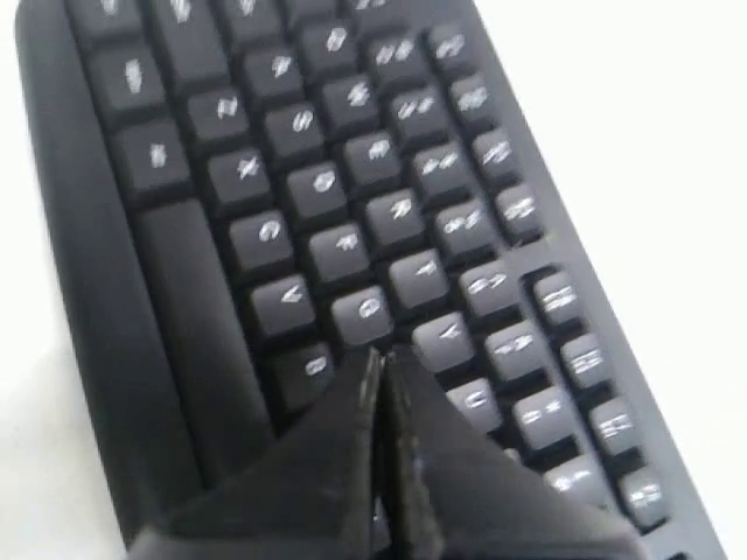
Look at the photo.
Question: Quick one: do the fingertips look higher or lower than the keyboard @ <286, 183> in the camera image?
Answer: Lower.

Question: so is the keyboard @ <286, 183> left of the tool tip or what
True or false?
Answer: True.

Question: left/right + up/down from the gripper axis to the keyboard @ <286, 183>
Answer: 2.5 cm to the left, then 3.7 cm up.

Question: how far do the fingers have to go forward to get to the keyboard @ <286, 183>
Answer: 5.5 cm.

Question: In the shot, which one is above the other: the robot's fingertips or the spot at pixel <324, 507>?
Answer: The robot's fingertips.

